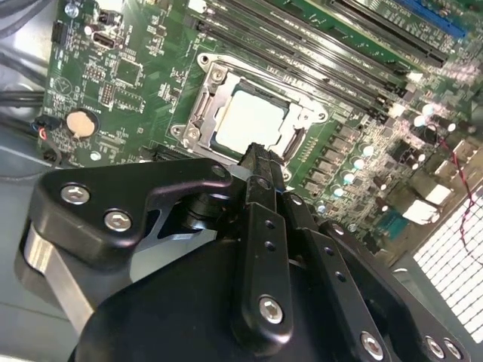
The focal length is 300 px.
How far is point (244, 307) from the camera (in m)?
0.060
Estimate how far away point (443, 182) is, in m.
0.228
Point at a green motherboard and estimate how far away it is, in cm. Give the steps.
Pixel: (346, 86)
Edges: (56, 118), (474, 118)
Apparent span = 474 - 56 = 418 px
Real span ≈ 31.5 cm
Distance from the camera = focal length · real span / apparent span = 300 · 31.5 / 418 = 22.6 cm
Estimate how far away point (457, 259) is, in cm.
20.6
